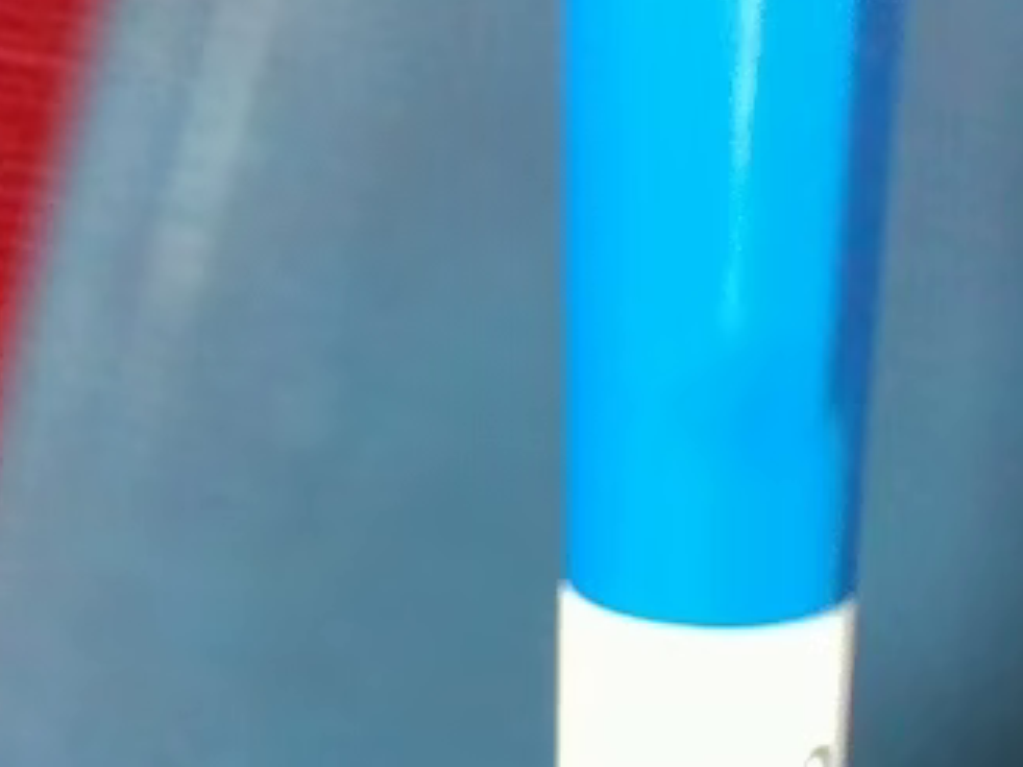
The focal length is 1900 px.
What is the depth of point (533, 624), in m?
0.217
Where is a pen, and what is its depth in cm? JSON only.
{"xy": [733, 26], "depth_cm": 8.3}
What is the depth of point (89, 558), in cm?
21.0
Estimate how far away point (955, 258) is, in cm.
20.8
